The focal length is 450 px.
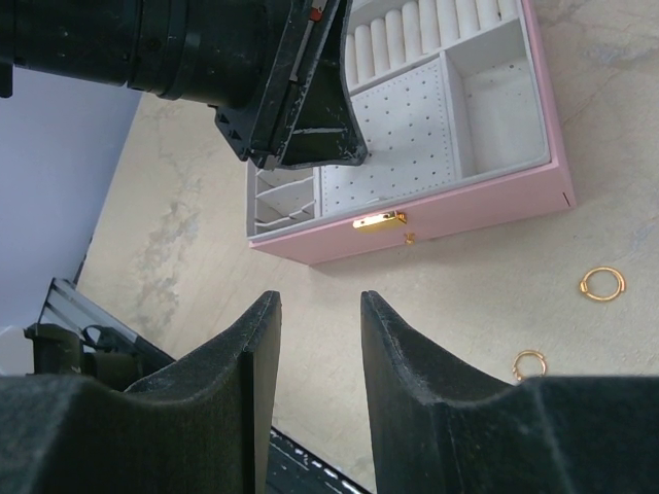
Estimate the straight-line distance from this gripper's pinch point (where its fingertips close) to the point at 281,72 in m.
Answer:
0.12

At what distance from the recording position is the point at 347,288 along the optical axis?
0.39 meters

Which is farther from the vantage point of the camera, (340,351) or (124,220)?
(124,220)

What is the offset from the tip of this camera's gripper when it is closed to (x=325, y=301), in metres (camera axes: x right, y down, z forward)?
(0.000, 0.031, 0.253)

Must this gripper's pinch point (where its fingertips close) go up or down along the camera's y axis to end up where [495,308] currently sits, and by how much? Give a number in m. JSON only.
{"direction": "down", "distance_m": 0.026}

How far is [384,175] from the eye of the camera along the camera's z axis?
306mm

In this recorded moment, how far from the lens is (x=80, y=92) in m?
0.67

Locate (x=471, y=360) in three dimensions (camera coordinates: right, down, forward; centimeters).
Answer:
(10.1, 8.1, 31.8)

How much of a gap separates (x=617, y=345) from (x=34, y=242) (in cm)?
74.8

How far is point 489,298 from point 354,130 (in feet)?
0.50

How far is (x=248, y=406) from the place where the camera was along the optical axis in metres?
0.08

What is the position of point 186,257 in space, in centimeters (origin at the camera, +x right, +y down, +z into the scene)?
(-17.0, 1.3, 53.1)

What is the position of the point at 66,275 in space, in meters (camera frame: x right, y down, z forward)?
(-0.431, 0.046, 0.721)

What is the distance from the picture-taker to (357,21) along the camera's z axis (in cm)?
35.6

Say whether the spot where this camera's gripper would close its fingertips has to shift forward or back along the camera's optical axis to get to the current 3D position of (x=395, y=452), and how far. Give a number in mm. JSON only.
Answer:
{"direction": "back", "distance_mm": 75}

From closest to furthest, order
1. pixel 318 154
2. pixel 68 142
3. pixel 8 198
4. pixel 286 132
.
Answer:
pixel 286 132
pixel 318 154
pixel 8 198
pixel 68 142

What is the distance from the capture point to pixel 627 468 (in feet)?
0.10

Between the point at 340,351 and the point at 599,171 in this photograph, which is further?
the point at 340,351

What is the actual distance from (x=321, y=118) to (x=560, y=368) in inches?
8.56

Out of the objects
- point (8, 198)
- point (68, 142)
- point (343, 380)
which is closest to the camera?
point (343, 380)

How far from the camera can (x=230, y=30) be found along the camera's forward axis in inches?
7.88

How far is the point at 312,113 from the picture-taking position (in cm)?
25.6

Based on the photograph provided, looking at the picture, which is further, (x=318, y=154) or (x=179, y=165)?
(x=179, y=165)

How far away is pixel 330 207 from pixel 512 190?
123 millimetres

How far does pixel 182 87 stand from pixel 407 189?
0.15 m

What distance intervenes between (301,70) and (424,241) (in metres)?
0.19

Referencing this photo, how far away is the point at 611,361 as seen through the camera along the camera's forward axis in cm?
27.1
